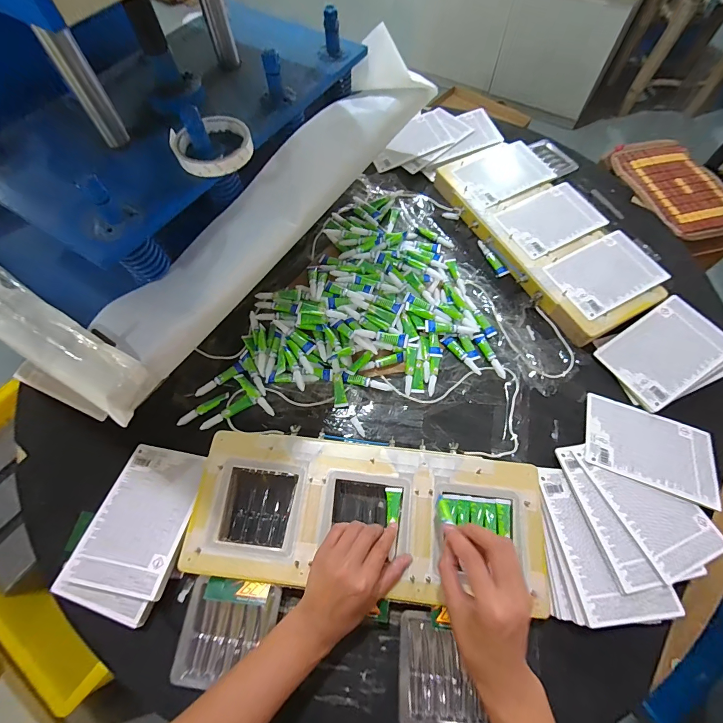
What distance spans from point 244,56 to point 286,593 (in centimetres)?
73.3

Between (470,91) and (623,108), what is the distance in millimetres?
913

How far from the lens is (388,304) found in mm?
573

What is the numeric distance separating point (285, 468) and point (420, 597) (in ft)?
0.71

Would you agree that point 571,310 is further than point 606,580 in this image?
Yes

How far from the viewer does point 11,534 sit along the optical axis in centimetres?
66.9

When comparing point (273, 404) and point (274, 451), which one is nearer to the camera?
point (274, 451)

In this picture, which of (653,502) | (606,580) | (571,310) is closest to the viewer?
(606,580)

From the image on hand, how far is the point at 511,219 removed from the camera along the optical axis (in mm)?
641

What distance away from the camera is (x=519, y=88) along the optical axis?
1973 millimetres

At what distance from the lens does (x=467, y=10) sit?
6.171 ft

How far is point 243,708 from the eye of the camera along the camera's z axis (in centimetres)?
31.5

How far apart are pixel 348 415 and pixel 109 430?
36.6 cm

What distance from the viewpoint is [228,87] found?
50.2 centimetres

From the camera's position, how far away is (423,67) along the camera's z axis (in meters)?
2.13

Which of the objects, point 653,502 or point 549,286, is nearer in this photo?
point 653,502

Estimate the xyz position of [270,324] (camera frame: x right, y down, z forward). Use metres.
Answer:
(-0.148, -0.060, 0.589)

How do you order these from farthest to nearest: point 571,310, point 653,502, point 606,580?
1. point 571,310
2. point 653,502
3. point 606,580

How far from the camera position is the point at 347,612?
1.172ft

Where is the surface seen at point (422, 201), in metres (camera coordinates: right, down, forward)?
(0.120, -0.314, 0.710)

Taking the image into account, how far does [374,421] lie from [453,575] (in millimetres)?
234

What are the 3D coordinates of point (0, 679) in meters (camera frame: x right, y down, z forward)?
(-0.560, 0.492, 0.561)

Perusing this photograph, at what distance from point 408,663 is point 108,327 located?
0.50 meters
